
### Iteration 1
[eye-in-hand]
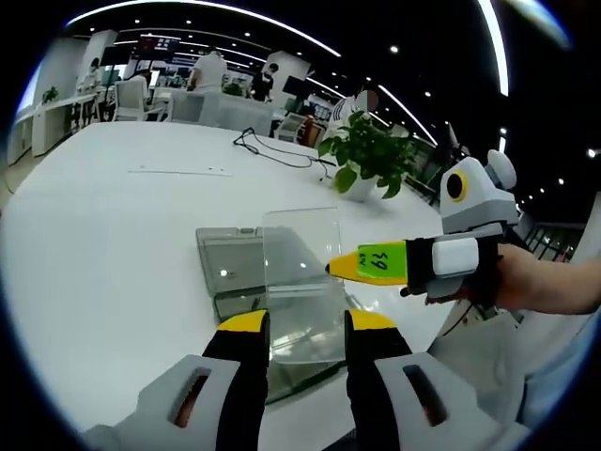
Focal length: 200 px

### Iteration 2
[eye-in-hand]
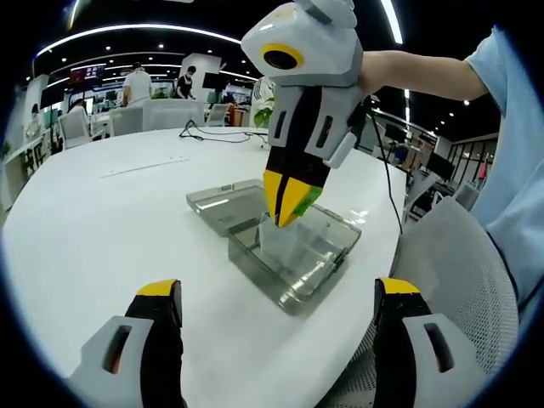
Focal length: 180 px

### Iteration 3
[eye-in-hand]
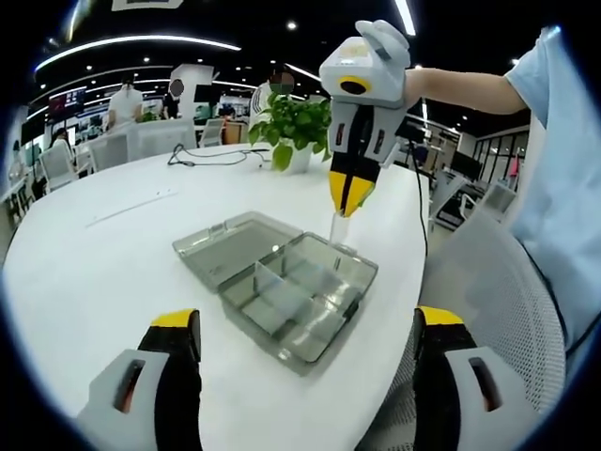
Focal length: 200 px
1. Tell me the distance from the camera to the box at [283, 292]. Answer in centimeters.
19.6
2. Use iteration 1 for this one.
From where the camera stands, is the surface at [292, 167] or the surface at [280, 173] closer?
surface at [280, 173]
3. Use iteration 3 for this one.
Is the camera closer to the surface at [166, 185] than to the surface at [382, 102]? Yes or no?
No
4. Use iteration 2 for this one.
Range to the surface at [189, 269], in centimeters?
18.4
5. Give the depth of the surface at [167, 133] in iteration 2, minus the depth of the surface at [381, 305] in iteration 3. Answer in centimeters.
53.0
